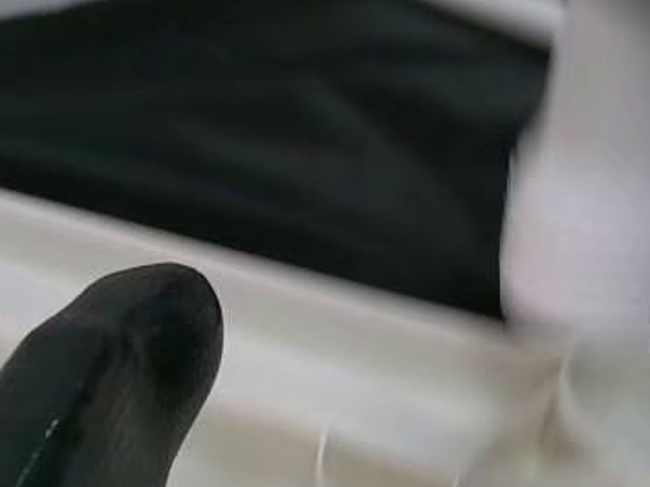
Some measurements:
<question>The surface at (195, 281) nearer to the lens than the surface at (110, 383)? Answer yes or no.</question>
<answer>No</answer>
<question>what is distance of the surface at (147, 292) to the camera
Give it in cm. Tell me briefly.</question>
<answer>From where the picture was taken, the surface at (147, 292) is about 8.7 cm away.</answer>
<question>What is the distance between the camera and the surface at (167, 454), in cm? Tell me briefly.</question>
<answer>The surface at (167, 454) sits 8.6 cm from the camera.</answer>
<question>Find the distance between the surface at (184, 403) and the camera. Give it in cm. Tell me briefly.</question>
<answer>The surface at (184, 403) sits 9.0 cm from the camera.</answer>
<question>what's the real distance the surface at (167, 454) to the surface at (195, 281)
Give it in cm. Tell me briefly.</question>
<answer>The distance of the surface at (167, 454) from the surface at (195, 281) is about 2.3 cm.</answer>
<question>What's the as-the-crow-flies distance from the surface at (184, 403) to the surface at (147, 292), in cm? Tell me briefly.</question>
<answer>A string stretched from the surface at (184, 403) to the surface at (147, 292) would measure 1.4 cm.</answer>
